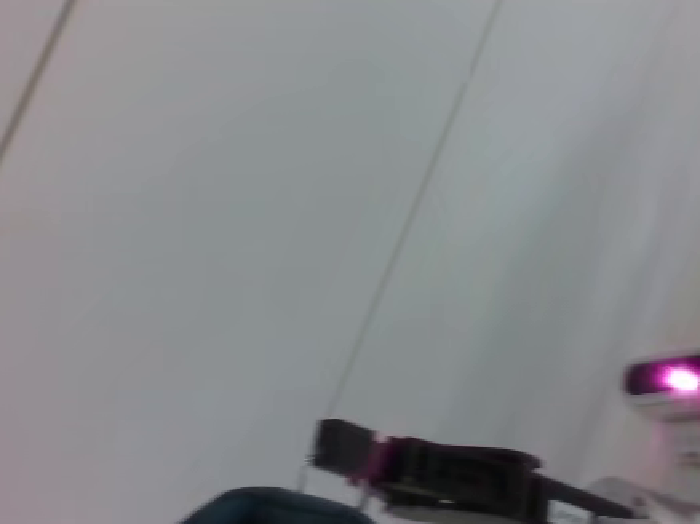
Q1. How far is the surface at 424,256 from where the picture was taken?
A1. Approx. 852 mm

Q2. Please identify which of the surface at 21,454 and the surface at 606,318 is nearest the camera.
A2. The surface at 21,454

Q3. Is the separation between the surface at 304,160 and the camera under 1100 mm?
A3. Yes

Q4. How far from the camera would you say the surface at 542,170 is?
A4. Approx. 991 mm

